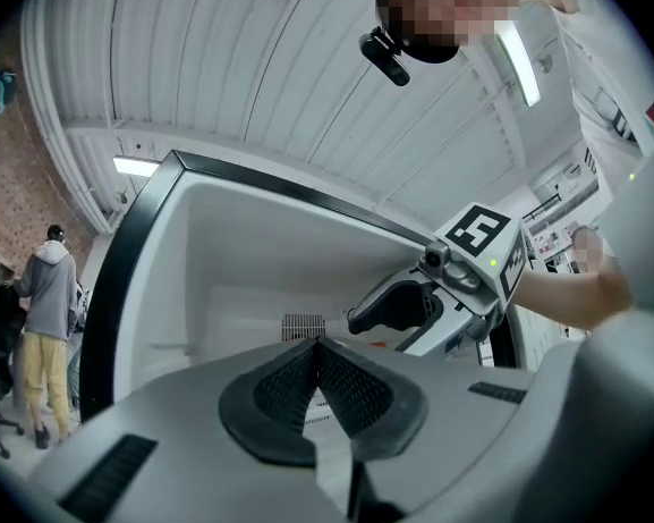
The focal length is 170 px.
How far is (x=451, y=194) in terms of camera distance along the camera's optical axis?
7.387ft

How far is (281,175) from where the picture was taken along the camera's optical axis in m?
1.591

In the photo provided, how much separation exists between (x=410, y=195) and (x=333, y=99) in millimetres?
1666

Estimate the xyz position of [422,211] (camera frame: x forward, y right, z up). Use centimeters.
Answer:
(259.8, 158.0, 81.1)

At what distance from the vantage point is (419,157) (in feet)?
5.568

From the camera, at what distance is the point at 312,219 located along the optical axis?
0.142m

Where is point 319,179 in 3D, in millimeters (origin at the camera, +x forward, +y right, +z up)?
(1709, -77, 868)

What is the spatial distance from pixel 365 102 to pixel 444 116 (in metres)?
0.862

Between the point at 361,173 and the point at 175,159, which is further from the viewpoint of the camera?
the point at 361,173

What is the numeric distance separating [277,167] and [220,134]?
65.9cm

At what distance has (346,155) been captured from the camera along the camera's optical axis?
1.667 metres

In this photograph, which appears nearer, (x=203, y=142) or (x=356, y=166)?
(x=203, y=142)

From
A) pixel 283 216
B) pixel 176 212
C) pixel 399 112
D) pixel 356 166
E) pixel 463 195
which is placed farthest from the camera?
pixel 463 195

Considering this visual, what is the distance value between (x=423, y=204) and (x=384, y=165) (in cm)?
108.4

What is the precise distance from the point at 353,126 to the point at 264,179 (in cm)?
177.2

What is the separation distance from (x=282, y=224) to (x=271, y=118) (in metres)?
1.701

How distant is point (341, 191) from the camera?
1892 millimetres

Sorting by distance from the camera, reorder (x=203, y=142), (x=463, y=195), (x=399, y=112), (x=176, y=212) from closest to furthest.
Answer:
1. (x=176, y=212)
2. (x=203, y=142)
3. (x=399, y=112)
4. (x=463, y=195)

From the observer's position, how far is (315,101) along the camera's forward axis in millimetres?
1132

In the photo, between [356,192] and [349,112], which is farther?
[356,192]

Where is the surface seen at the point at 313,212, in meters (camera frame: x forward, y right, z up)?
(0.138, -0.011, 0.040)

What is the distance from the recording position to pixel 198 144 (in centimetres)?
110.2

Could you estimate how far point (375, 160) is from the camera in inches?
68.46
